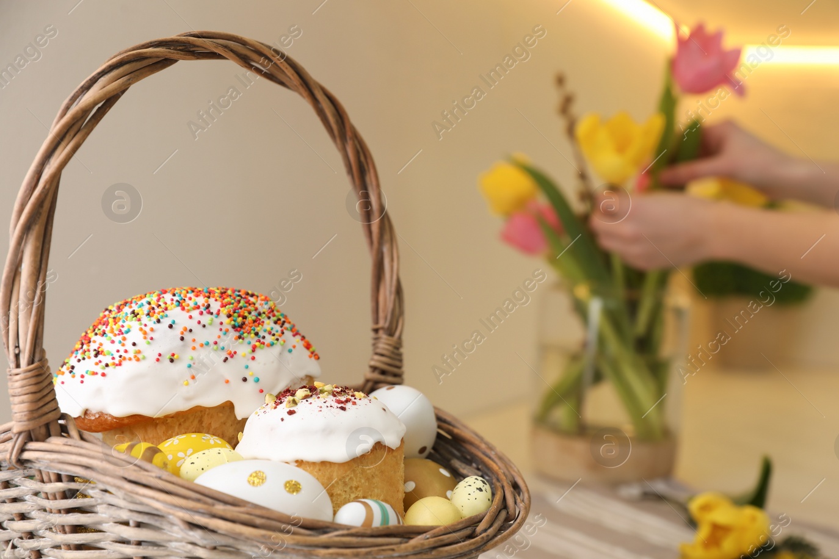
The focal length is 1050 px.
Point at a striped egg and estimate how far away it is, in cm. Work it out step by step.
Location: (367, 514)
Edge pixels: (336, 512), (400, 514)
Size in pixels = √((400 - 336)² + (514 - 512)²) = 64 px
Actual size ≈ 2.9 cm
Distance = focal length × actual size / size in pixels = 1050 × 2.9 / 64 = 47.6 cm
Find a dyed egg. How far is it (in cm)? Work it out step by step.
Location: (272, 487)
Edge pixels: (207, 470), (331, 503)
Size in pixels = √((331 - 207)² + (503 - 470)²) = 128 px
Actual size ≈ 5.8 cm
Distance = focal length × actual size / size in pixels = 1050 × 5.8 / 128 = 47.6 cm
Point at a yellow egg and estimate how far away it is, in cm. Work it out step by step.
Location: (188, 448)
Edge pixels: (166, 455), (222, 439)
Size in pixels = √((222 - 166)² + (455 - 439)²) = 58 px
Actual size ≈ 2.9 cm
Distance = focal length × actual size / size in pixels = 1050 × 2.9 / 58 = 52.5 cm
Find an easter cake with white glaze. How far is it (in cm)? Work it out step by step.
Location: (182, 365)
Edge pixels: (55, 389), (307, 340)
Size in pixels = √((307 - 55)² + (389 - 340)²) = 257 px
Actual size ≈ 13.7 cm
Distance = focal length × actual size / size in pixels = 1050 × 13.7 / 257 = 56.0 cm
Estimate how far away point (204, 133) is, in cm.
81.0
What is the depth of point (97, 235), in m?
0.75
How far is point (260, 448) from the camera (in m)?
0.52
